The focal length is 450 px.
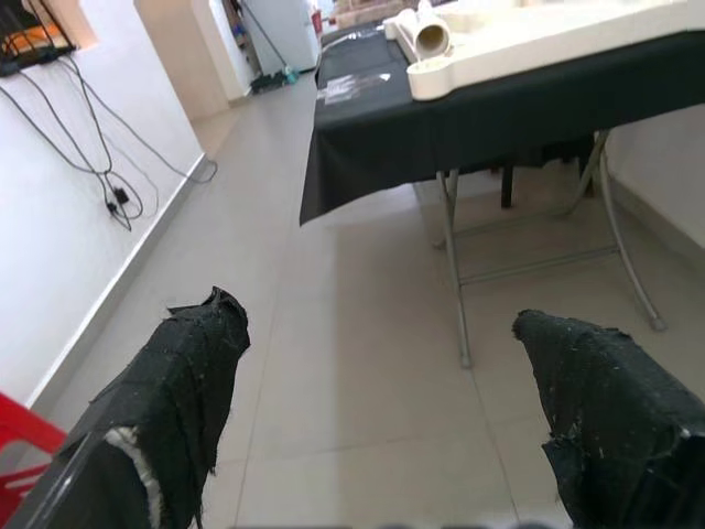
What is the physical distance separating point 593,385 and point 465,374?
1032 mm

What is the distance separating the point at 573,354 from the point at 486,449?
2.981 ft

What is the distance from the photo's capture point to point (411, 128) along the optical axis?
576 mm

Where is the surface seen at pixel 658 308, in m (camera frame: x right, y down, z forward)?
(0.719, 0.102, 1.067)

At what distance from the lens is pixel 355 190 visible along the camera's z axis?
0.618 meters

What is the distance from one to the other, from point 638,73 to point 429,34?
0.264m

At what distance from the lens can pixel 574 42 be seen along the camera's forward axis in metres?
0.533

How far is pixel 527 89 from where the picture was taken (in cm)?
55.1

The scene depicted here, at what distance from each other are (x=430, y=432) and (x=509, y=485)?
185 millimetres

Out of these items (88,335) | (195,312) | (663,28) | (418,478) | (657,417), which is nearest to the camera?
(657,417)

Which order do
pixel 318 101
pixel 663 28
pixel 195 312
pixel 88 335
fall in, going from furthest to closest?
pixel 88 335 → pixel 318 101 → pixel 663 28 → pixel 195 312

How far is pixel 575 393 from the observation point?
0.265ft

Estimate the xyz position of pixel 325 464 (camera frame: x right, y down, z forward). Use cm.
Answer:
(-6.8, 42.5, 95.6)

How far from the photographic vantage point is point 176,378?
70 millimetres

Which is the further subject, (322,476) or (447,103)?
(322,476)

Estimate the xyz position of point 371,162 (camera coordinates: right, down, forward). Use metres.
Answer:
(0.019, -0.138, 0.601)

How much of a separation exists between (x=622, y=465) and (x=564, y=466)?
0.015 meters

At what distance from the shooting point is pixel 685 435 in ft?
0.194

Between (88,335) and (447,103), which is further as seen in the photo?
(88,335)

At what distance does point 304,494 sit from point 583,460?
37.53 inches

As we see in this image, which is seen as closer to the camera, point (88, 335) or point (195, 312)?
point (195, 312)

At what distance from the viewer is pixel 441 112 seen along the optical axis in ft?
1.854

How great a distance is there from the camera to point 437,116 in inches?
22.32
